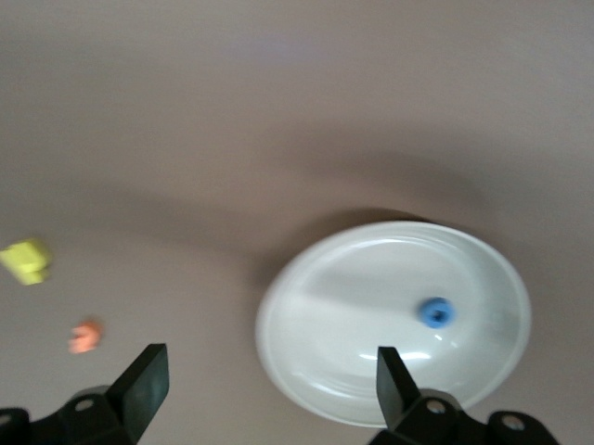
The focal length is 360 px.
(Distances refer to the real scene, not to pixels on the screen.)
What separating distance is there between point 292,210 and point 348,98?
0.276ft

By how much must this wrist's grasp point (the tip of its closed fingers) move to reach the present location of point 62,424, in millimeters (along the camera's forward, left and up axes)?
(-65, 55, 4)

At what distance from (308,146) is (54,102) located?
0.554 feet

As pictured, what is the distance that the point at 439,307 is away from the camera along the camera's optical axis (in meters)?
0.275

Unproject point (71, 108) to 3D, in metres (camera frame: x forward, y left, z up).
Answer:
(0.234, 0.150, 0.076)

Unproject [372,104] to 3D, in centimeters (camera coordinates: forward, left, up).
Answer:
(22.6, -4.6, 7.5)

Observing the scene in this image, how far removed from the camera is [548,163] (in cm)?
23.6

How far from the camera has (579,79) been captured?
0.215 metres

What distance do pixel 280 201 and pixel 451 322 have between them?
16.7 cm

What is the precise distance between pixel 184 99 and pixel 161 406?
29.1cm

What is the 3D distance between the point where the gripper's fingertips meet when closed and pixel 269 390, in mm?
194

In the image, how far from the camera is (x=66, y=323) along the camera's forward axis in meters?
0.309

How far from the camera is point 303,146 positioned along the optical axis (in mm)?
238

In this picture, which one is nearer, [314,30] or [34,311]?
[314,30]

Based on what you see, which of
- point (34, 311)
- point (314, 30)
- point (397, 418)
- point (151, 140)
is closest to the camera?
point (397, 418)

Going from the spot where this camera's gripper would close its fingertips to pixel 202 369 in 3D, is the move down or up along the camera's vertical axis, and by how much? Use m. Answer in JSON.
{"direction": "down", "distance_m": 0.073}

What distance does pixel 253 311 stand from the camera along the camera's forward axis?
295mm

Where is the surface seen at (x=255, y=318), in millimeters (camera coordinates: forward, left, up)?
(298, 36, -78)

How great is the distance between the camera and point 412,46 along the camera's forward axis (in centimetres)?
21.2

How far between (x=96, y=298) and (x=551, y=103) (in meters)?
0.362

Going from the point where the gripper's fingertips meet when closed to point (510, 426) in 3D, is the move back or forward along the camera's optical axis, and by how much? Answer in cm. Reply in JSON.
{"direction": "back", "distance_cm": 7.0}

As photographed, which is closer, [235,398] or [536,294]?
[536,294]

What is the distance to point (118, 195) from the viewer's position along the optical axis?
0.258m

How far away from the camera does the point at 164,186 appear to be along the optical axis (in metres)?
0.254

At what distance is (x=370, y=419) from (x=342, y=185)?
0.212m

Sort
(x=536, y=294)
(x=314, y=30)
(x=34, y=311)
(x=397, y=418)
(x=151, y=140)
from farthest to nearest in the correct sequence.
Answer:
(x=34, y=311) → (x=536, y=294) → (x=151, y=140) → (x=314, y=30) → (x=397, y=418)

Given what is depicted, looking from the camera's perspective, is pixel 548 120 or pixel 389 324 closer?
pixel 548 120
